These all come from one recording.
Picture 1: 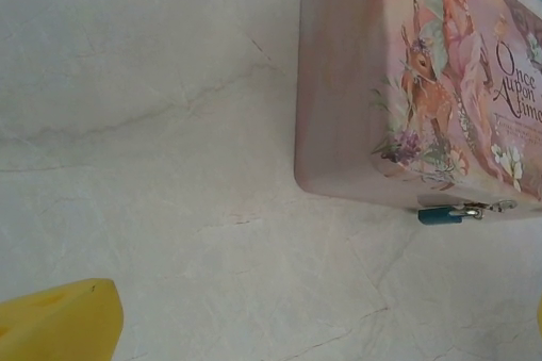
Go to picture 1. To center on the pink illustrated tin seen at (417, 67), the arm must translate right.
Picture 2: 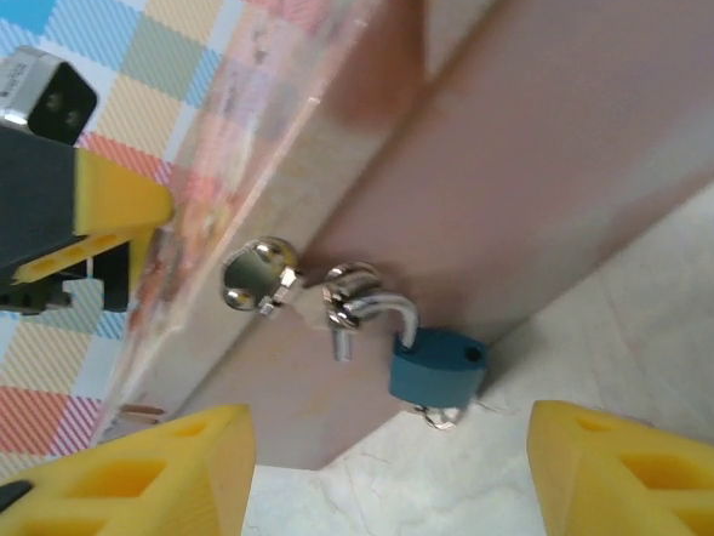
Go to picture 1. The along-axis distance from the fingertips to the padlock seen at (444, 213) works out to 7 inches.
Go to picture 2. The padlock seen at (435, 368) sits 1 inch from the gripper's fingertips.
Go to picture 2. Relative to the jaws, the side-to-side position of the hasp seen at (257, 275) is 1 inch to the left.
